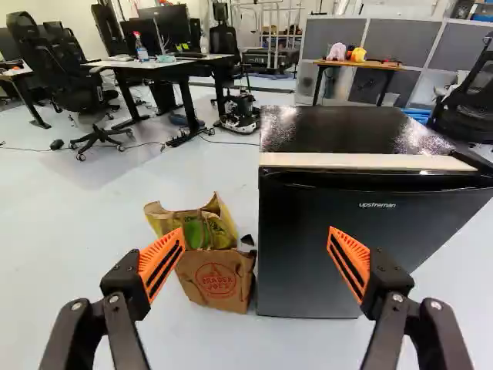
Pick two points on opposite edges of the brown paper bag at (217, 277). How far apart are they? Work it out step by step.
Physical size ≈ 31.6 cm
Endpoints: (176, 271), (251, 282)
Size in the image = √((251 - 176)² + (282 - 271)²) = 76 px
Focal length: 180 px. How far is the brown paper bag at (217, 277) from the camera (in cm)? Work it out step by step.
Depth = focal length × physical size / size in the image = 180 × 31.6 / 76 = 74.8 cm
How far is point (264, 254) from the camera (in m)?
0.486
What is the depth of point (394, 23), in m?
2.058
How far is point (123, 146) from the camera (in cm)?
207.5
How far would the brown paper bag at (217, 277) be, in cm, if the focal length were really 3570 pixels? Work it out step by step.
Depth = focal length × physical size / size in the image = 3570 × 31.6 / 76 = 1484.4 cm
